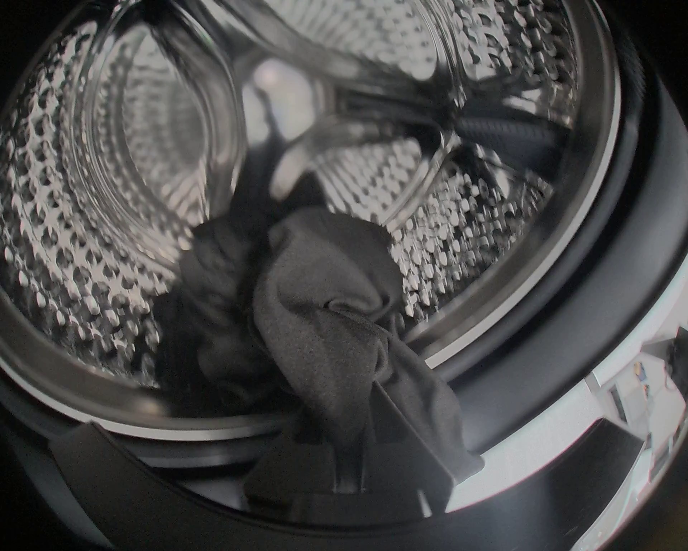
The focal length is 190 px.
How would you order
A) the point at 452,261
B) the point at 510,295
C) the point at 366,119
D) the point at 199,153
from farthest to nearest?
the point at 452,261, the point at 366,119, the point at 199,153, the point at 510,295

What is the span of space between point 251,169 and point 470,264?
0.281 m

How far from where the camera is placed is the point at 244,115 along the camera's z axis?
0.123 m

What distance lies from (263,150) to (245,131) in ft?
0.082

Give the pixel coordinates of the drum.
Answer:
(129,166)

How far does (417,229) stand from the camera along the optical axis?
28.7cm

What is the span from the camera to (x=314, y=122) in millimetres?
154

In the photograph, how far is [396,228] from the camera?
1.048 feet

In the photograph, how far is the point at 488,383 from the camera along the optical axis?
0.317ft

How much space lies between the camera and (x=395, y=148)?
0.233 m

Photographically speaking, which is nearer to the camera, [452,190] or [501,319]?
[501,319]

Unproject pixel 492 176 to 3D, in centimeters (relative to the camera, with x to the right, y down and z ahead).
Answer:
(20.1, -13.3, 19.0)

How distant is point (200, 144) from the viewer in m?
0.129

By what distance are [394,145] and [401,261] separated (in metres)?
0.177

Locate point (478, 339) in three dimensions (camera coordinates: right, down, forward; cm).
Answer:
(9.7, 4.6, 11.1)

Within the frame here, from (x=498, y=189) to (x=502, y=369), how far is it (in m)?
0.219

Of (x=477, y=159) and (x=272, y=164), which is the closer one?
(x=272, y=164)

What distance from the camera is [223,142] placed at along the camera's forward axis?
0.437 ft
